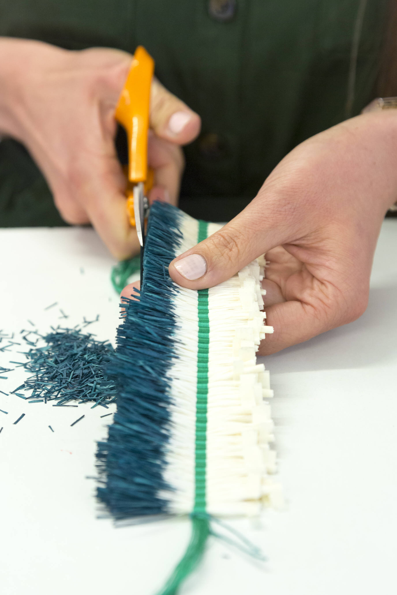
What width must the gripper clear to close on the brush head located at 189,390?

Approx. 71 millimeters.

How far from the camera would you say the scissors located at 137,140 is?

Approx. 461 millimeters.

